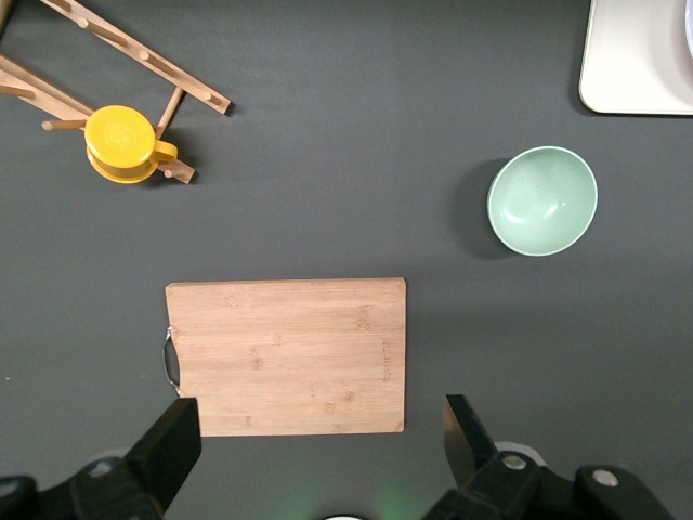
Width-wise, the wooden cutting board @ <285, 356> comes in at 32.4 centimeters.
